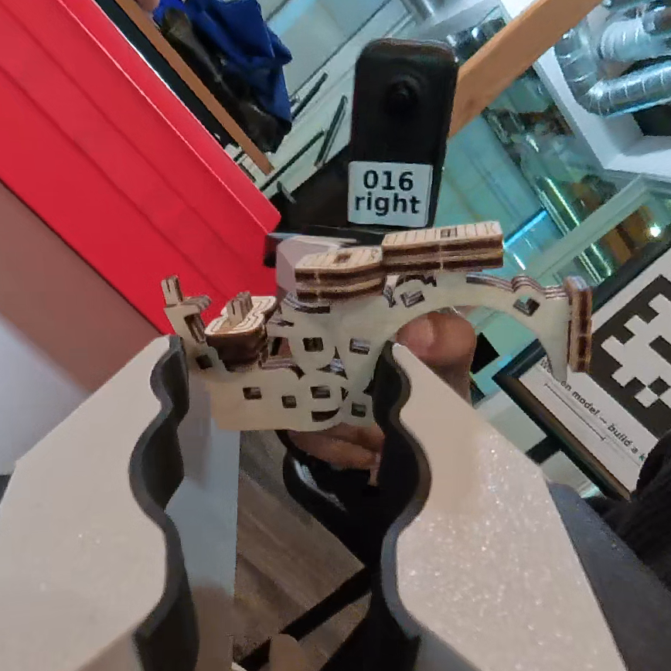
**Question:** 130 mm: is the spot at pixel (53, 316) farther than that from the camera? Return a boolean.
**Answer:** true

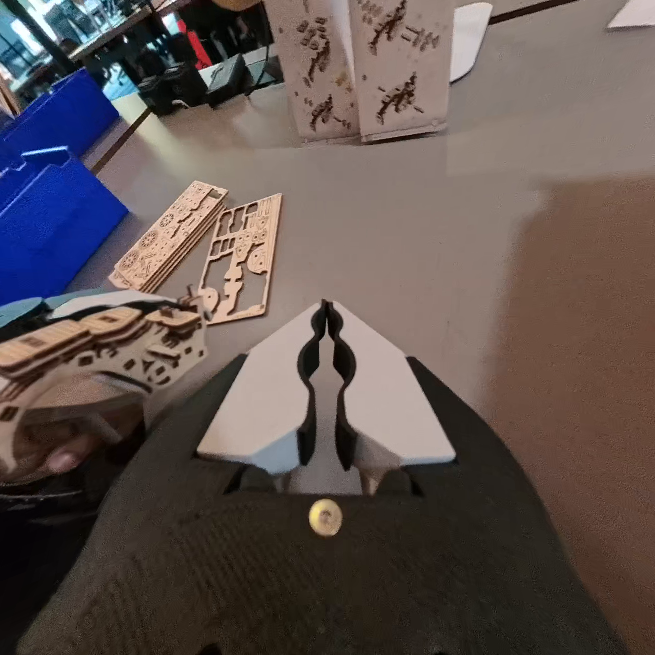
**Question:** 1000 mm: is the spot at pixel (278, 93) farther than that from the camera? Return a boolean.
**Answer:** false

